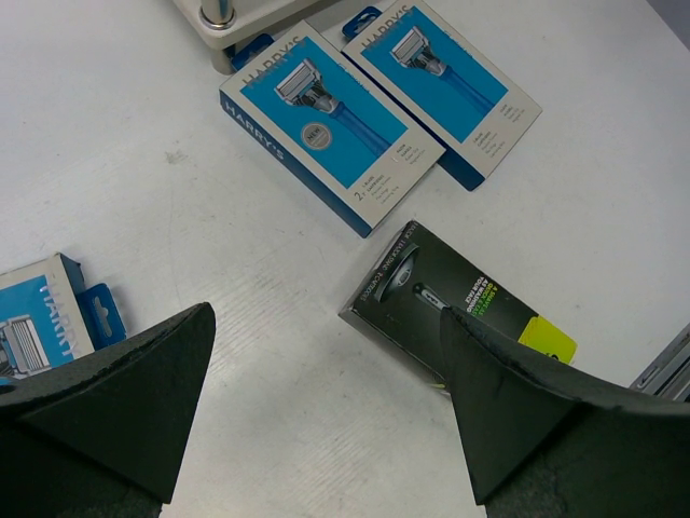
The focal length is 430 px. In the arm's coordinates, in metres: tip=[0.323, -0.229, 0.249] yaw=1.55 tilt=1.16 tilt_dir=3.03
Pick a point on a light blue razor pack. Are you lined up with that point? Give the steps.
Light blue razor pack: pixel (405, 48)
Spot straight below the gripper: (290, 350)
Error right in the picture ≈ 0.101 m
Error up in the picture ≈ 0.297 m
Picture right, in the arm's axes = (cos(yaw), sin(yaw)) = (cos(1.55), sin(1.55)) = (0.021, 1.000)
Picture up, in the arm's axes = (-sin(yaw), cos(yaw)) = (-1.000, 0.021)
Move = error right × picture right + error up × picture up = 0.101 × (0.021, 1.000) + 0.297 × (-1.000, 0.021) = (-0.295, 0.107) m
New position = tip + move = (0.323, -0.229) + (-0.295, 0.107) = (0.028, -0.122) m
Length of the move = √((-0.295)² + 0.107²) = 0.314 m
Lined up (within 0.02 m)? 0.314 ≥ 0.02, so no
